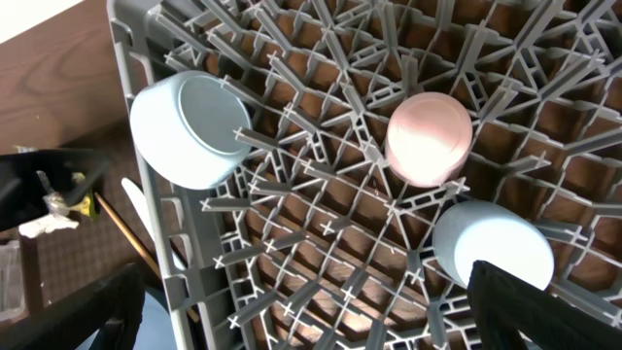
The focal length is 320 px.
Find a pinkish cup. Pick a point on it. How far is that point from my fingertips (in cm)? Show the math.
Where the fingertips would meet: pixel (307, 289), depth ≈ 9.5 cm
Pinkish cup: pixel (431, 130), depth ≈ 21.9 cm
Forward = object depth − fingertip depth = 21.9 − 9.5 = 12.4 cm
Right of the fingertips ≈ 8.6 cm
Down from the fingertips ≈ -6.5 cm
Straight-line distance = √(forward² + right² + down²) = √(12.4² + 8.6² + (-6.5)²) = 16.4 cm
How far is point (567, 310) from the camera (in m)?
0.062
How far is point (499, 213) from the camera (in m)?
0.215
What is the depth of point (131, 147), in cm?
44.1
